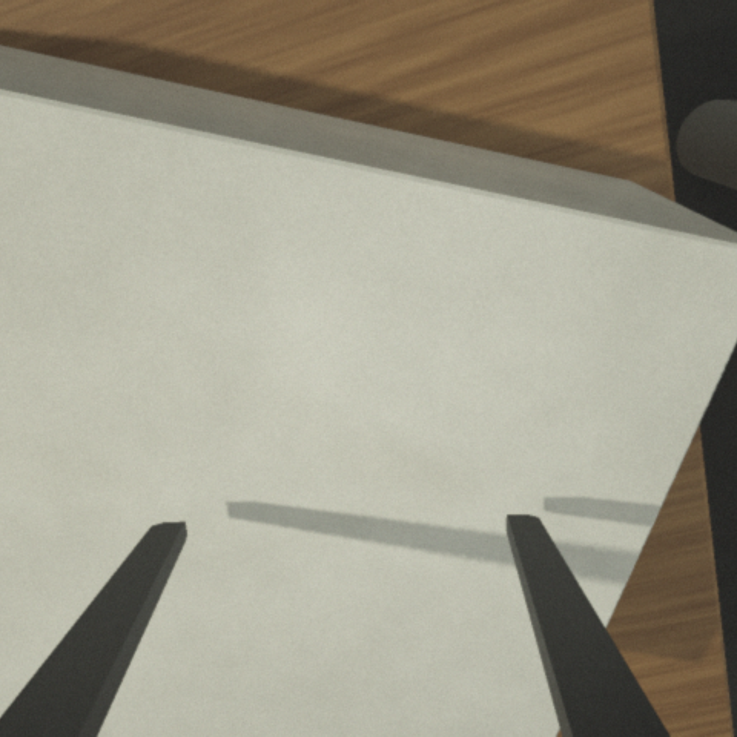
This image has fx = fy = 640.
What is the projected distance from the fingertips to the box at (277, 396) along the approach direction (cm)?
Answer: About 0.8 cm
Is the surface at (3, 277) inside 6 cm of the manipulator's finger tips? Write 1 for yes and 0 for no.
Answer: 0
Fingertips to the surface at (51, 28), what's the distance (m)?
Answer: About 0.158 m
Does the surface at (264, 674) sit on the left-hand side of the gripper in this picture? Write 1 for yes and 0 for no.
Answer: 1
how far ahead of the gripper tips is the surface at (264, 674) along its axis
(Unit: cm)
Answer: About 1.2 cm
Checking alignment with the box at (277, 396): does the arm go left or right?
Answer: Left
